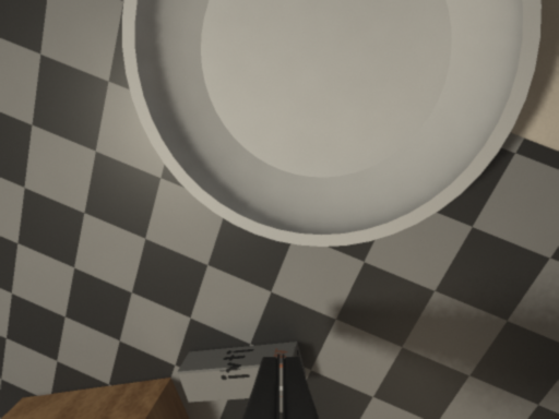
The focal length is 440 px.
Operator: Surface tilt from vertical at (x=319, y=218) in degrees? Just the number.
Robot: 34
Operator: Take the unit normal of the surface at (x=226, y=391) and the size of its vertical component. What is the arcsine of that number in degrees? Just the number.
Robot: 90
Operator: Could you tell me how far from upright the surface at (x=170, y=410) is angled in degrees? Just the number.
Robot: 0
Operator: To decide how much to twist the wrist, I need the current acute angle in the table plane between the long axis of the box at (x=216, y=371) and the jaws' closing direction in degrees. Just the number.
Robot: 14
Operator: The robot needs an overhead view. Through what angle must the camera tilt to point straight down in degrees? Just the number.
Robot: 23
